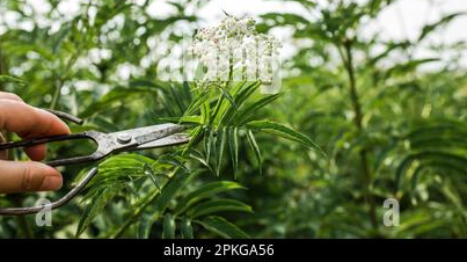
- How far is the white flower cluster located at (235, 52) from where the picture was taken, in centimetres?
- Approximately 65.5 cm
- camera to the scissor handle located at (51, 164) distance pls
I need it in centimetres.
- Approximately 70.1 cm
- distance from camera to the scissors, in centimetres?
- Approximately 72.3 cm
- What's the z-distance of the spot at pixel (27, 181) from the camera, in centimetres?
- Approximately 66.4 cm
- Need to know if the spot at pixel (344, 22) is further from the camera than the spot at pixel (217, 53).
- Yes
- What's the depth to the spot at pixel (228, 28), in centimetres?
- Approximately 65.9 cm
